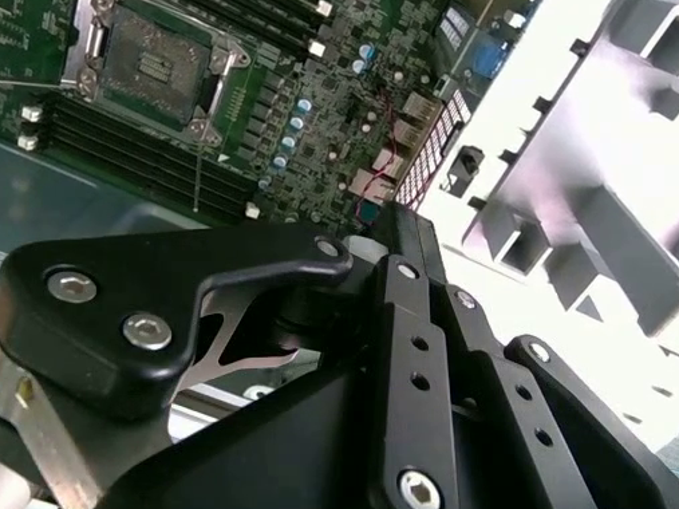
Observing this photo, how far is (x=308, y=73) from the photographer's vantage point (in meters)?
0.326

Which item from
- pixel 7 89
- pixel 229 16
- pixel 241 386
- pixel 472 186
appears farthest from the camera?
pixel 7 89

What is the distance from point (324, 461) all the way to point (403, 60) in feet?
0.949

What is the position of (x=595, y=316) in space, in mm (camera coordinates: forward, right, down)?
(378, 187, 45)

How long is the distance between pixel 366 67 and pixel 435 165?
0.137 m

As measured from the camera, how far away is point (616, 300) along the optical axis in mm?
410

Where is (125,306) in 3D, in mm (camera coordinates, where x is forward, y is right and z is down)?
(75, -30, 7)

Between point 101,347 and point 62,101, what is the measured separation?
1.089 feet

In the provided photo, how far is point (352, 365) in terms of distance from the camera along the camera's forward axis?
8.9cm

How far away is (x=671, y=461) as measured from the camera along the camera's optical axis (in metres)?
1.669

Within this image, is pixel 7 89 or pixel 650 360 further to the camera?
pixel 650 360

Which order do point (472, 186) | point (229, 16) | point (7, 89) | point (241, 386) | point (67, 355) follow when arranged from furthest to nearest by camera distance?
point (7, 89) > point (229, 16) > point (241, 386) > point (472, 186) > point (67, 355)

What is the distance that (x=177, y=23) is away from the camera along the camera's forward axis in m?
0.317

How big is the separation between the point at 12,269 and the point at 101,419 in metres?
0.024

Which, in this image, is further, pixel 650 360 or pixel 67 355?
pixel 650 360

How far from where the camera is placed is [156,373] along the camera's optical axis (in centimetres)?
6.8

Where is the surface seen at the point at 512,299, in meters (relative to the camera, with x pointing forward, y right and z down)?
(0.422, 0.139, 0.036)

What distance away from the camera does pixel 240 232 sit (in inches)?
4.08

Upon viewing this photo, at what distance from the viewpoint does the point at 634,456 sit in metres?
0.089

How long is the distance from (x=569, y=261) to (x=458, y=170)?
0.237 meters

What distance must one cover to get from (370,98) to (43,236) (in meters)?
0.206

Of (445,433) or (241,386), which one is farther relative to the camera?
(241,386)

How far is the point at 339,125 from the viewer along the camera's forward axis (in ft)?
1.118
